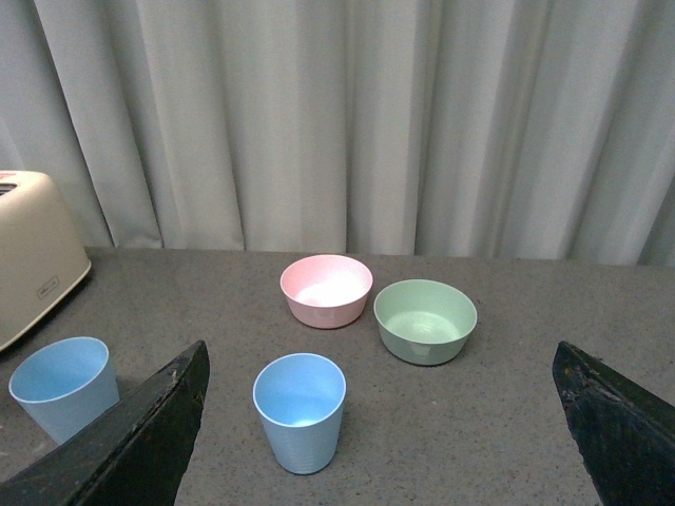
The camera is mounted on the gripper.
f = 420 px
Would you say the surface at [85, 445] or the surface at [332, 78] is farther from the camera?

the surface at [332, 78]

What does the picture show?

Two blue cups, a pink bowl, a green bowl and part of a cream appliance sit on a dark grey surface in front of a grey curtain, with dark gripper fingers at the edges.

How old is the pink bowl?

The photo can't show how old the pink bowl is.

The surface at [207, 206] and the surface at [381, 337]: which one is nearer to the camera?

the surface at [381, 337]

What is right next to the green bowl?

The pink bowl

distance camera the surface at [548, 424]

40.7 cm

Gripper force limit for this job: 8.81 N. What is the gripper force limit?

8.81 N

